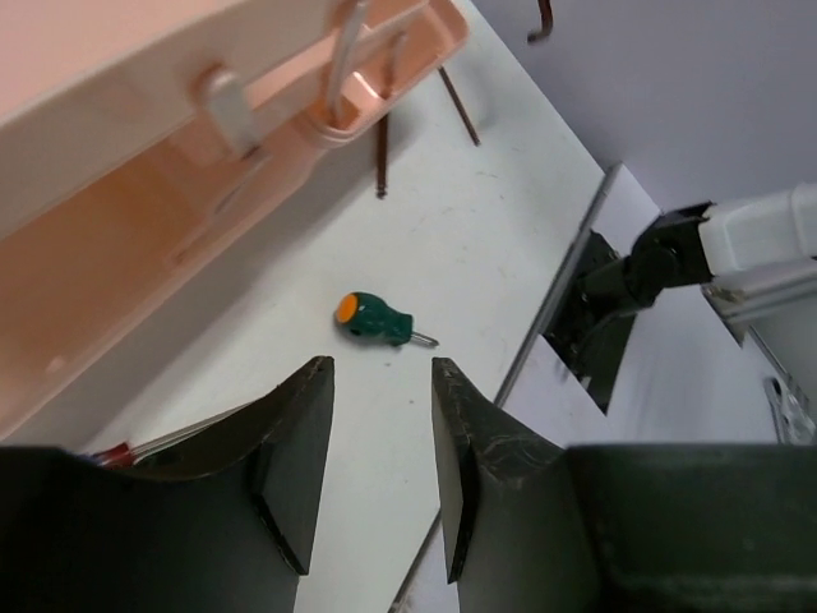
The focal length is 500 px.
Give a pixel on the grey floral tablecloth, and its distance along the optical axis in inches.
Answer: This photo doesn't show any grey floral tablecloth.
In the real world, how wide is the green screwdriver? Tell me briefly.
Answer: My estimate is 1.1 inches.
